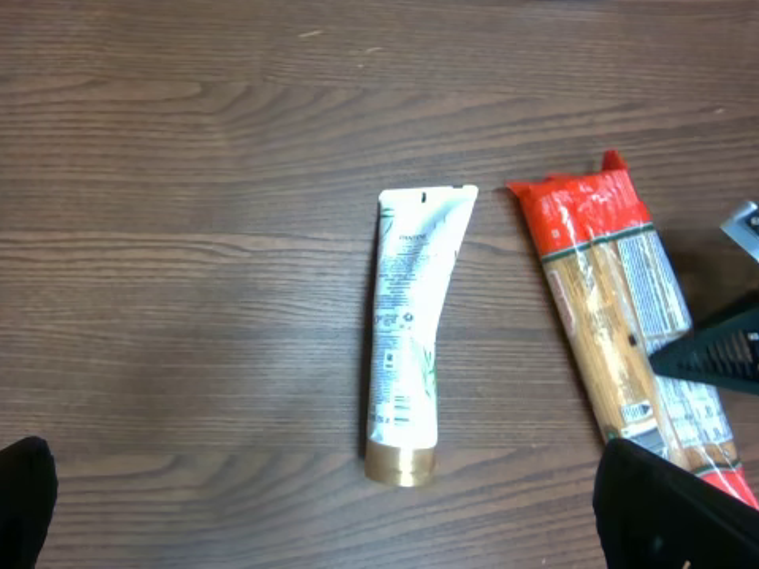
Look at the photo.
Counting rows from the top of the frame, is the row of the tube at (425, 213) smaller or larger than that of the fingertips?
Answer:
The row number is smaller for the tube at (425, 213).
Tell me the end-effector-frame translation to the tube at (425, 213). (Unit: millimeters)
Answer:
Shift 78 mm right, 45 mm down and 287 mm forward.
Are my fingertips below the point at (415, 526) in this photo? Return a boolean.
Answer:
False.
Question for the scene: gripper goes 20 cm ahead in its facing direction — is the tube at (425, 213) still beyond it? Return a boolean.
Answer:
true
